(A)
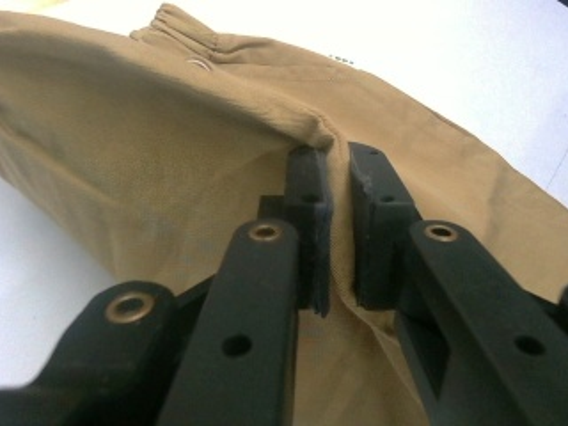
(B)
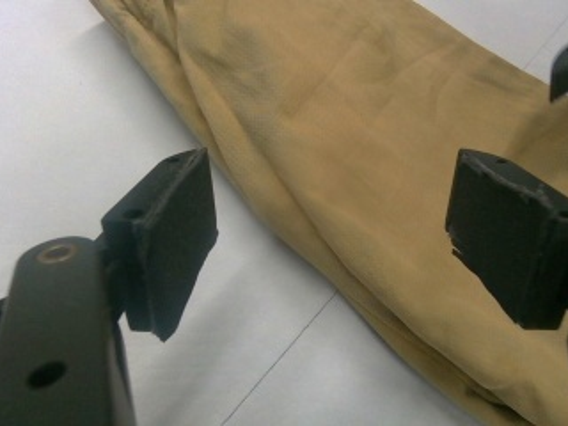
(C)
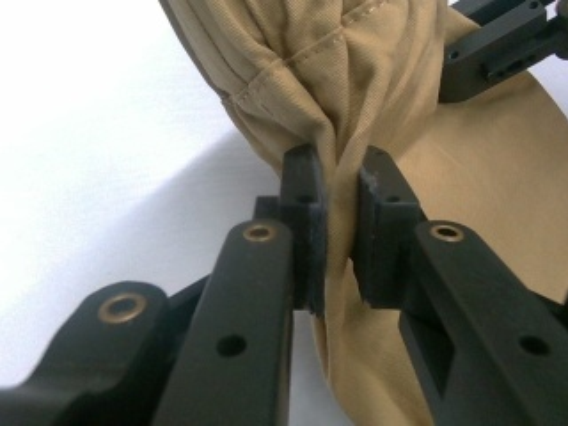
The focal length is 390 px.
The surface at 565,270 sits 173 mm from the camera.
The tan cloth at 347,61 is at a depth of 89 mm.
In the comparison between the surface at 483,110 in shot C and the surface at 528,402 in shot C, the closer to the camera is the surface at 528,402 in shot C.
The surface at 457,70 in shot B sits 195 mm from the camera.
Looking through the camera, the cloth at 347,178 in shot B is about 138 mm away.
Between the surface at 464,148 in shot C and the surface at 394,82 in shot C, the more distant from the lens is the surface at 464,148 in shot C.
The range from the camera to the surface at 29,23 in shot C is 186 mm.
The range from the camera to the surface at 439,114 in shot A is 248 mm.
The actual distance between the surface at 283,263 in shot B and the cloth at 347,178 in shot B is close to 43 mm.
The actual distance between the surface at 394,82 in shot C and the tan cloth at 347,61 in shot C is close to 17 mm.
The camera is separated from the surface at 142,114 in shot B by 177 mm.
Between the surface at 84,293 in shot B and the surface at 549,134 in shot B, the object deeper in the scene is the surface at 549,134 in shot B.
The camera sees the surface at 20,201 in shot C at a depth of 147 mm.
